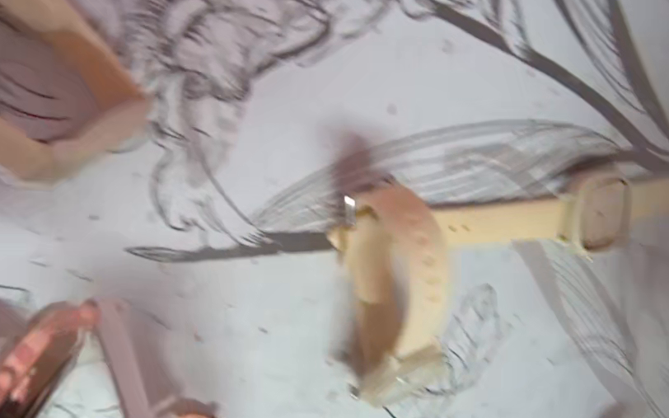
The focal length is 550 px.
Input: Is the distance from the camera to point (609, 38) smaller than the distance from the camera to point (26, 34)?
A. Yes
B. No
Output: B.
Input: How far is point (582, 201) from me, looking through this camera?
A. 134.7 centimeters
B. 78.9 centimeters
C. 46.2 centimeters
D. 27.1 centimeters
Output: D.
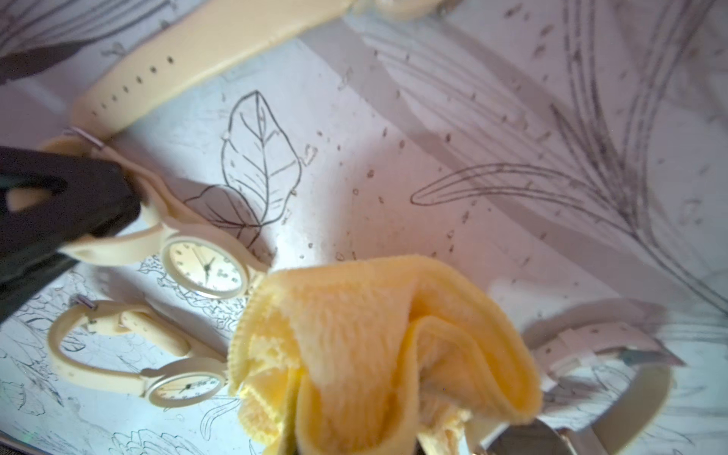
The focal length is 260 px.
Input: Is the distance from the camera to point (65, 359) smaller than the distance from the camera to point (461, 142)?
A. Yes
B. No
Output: B.
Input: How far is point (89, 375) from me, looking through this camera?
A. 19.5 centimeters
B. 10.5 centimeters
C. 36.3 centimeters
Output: B.
